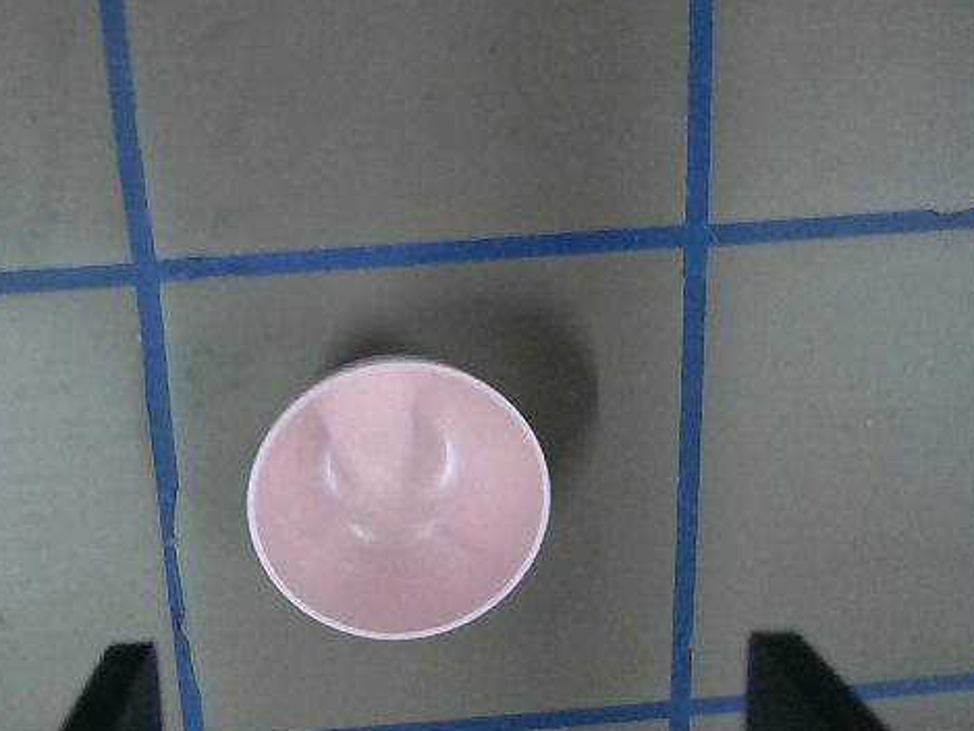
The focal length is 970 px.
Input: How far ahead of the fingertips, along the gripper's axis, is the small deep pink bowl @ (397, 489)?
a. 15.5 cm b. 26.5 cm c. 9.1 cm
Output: b
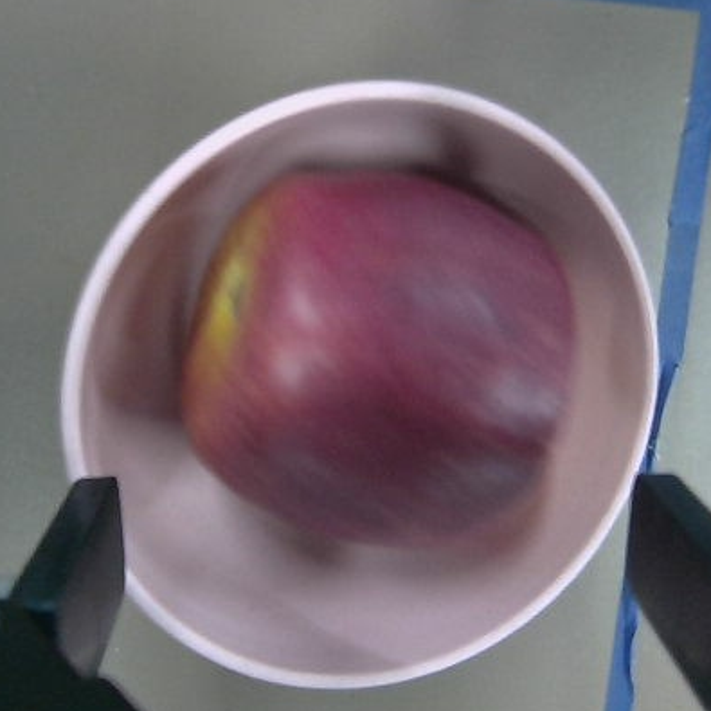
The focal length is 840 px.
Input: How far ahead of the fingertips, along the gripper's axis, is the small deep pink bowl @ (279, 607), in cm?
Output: 1.5 cm
